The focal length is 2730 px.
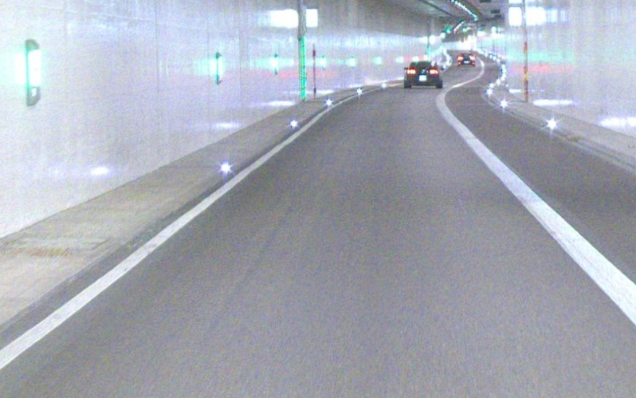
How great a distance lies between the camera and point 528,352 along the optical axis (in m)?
14.3

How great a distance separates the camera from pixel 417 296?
17751 millimetres

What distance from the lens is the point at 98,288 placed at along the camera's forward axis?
1833 cm

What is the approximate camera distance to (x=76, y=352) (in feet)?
47.7

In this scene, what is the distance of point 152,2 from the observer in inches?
1293

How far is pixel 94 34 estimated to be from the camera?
26.8 m

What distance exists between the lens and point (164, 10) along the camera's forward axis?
112 feet
